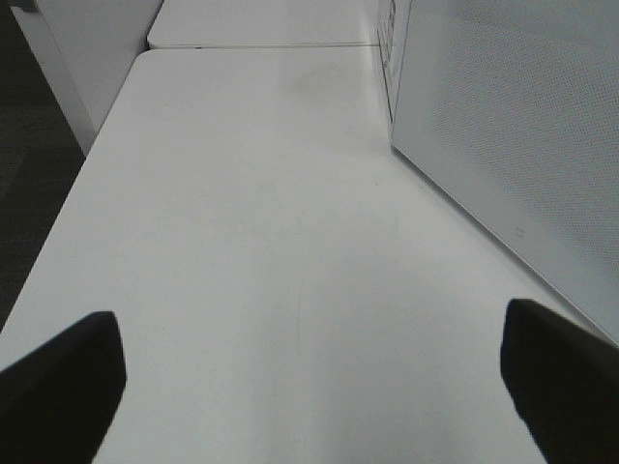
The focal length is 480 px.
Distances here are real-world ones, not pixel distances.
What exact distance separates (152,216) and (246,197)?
0.317 feet

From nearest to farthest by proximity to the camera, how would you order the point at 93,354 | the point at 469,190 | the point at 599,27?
the point at 93,354 → the point at 599,27 → the point at 469,190

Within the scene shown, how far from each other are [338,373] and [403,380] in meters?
0.05

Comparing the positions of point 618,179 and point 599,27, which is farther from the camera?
point 618,179

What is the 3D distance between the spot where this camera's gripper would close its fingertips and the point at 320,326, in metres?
0.28

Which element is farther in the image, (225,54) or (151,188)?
(225,54)

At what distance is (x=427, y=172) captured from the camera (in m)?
0.51

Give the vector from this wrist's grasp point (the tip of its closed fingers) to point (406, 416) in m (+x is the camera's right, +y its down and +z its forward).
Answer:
(0.071, 0.116, 0.225)

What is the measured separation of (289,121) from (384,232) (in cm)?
20.9

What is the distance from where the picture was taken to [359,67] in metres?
0.68

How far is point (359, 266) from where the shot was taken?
43.8 cm

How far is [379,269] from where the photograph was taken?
0.43 meters

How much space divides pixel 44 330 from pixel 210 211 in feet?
0.59

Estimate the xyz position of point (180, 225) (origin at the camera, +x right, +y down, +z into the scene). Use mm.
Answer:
(-128, 15, 479)

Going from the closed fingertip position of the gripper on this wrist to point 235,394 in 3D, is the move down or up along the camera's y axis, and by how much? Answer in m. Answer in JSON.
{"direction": "down", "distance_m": 0.106}

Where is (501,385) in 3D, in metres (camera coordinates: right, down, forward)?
(0.144, 0.130, 0.359)

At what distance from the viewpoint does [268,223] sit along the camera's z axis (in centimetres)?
47.8

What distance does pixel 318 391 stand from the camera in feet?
1.18

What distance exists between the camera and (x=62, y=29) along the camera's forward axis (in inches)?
20.32

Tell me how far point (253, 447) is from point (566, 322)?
0.932 feet

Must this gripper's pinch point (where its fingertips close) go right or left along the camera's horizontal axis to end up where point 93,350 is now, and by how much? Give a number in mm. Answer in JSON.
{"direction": "left", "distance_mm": 47}

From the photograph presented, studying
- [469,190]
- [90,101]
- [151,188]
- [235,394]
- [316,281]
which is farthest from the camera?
[90,101]

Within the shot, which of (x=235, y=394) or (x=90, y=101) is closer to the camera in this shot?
(x=235, y=394)

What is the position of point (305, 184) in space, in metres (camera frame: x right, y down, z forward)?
(-0.003, -0.029, 0.516)

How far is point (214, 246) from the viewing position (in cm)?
46.0

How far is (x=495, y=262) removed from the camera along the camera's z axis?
43.8 cm

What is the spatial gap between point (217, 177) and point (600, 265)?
368mm
